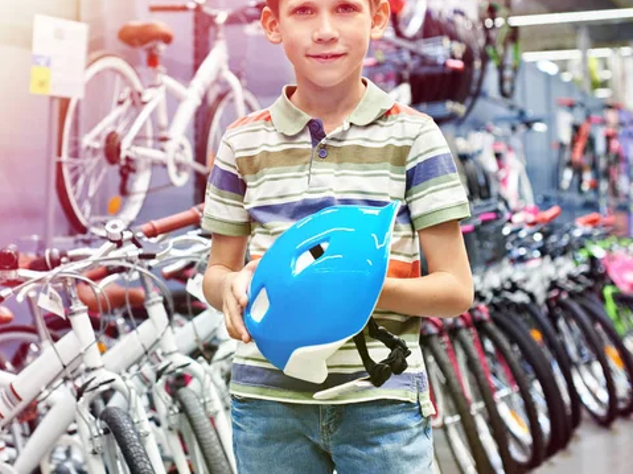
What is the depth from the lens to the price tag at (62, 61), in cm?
321.3
